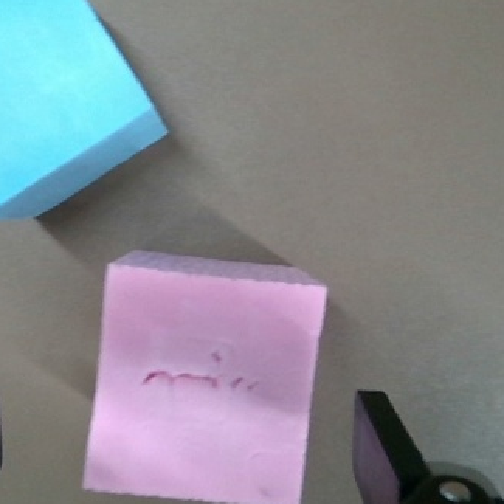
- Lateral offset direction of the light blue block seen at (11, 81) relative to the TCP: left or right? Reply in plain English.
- The light blue block seen at (11, 81) lies to the gripper's left.
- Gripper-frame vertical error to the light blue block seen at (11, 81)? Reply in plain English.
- The TCP, moving up or down in the end effector's frame to center on the light blue block seen at (11, 81), needs to go 3.7 inches up.
